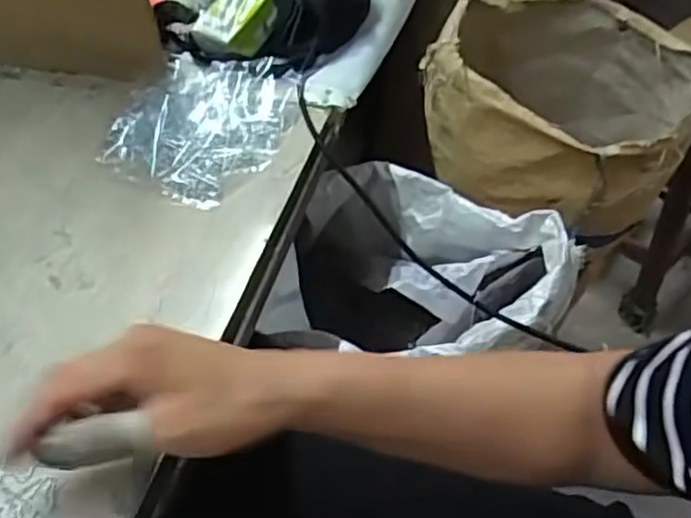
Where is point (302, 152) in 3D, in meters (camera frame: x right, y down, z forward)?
(-0.038, -0.095, 0.621)

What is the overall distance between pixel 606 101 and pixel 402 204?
0.575 meters

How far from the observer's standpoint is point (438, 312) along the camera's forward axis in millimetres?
684

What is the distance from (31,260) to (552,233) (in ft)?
1.513

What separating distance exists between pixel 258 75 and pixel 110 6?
14.5 centimetres

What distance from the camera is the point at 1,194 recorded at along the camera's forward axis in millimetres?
566

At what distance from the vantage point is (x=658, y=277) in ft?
5.183

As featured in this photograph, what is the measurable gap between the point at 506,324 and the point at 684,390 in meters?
0.260

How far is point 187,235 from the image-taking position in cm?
53.7

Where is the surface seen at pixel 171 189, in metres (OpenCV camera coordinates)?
(-0.140, -0.056, 0.564)

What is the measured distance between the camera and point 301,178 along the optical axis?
0.603 m

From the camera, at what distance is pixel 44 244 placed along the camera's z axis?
520 mm

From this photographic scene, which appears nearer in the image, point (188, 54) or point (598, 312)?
point (188, 54)

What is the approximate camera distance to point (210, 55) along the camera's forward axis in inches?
28.87

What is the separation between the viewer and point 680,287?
1745 mm

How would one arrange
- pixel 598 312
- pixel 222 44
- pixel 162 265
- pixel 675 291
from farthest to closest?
1. pixel 675 291
2. pixel 598 312
3. pixel 222 44
4. pixel 162 265

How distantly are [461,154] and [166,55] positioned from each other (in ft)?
1.252

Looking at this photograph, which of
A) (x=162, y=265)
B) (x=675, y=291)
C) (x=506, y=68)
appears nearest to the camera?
(x=162, y=265)

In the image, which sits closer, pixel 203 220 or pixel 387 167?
pixel 203 220

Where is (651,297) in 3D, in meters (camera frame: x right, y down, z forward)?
(0.691, 0.087, 1.576)

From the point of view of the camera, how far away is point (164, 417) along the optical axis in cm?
31.6

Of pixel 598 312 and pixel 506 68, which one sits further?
pixel 598 312

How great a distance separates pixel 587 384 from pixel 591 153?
0.496 m
